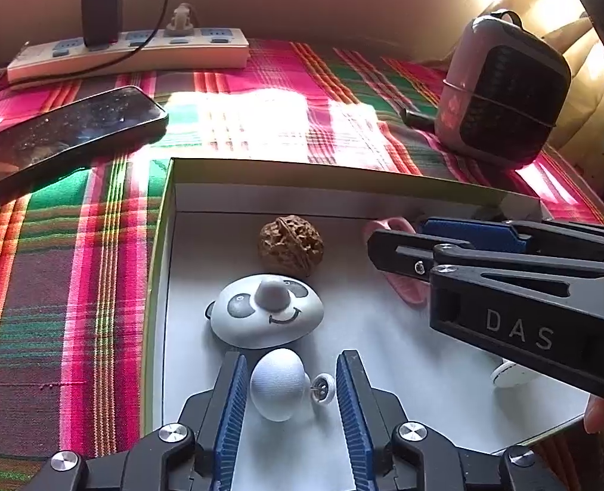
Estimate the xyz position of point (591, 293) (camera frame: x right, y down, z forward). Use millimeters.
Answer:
(74, 11, 72)

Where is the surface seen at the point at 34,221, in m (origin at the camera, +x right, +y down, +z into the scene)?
(-0.148, -0.016, 0.164)

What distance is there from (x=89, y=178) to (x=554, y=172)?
47.4 centimetres

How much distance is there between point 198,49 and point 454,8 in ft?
1.466

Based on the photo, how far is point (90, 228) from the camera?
17.0 centimetres

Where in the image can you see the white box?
(171, 246)

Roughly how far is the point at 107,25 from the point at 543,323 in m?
0.404

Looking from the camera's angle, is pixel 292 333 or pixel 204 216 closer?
pixel 292 333

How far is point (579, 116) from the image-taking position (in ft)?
1.921

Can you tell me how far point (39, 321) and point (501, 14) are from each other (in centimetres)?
41.6

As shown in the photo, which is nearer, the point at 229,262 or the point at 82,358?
the point at 82,358

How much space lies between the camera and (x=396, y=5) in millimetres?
473

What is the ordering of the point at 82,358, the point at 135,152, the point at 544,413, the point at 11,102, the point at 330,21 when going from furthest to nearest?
the point at 330,21 → the point at 11,102 → the point at 135,152 → the point at 544,413 → the point at 82,358

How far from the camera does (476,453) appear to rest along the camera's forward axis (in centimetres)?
7.1

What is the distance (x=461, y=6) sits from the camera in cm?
48.7

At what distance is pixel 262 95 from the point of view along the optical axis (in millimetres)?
302

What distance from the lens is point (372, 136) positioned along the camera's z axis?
29.0 cm

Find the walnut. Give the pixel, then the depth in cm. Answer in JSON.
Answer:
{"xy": [291, 246], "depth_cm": 15.8}

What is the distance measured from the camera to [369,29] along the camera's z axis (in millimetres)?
496
